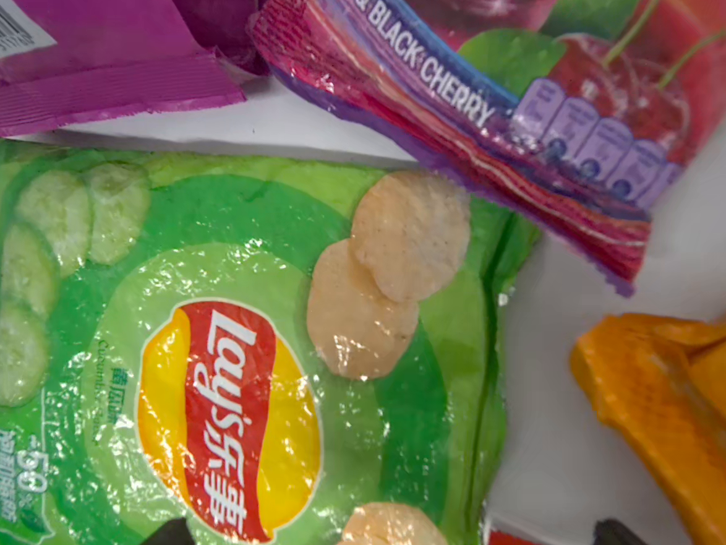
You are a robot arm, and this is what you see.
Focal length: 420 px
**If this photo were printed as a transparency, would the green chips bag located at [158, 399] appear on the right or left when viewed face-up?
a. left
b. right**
a

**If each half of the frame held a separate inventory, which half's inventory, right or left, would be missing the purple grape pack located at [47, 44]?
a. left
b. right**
b

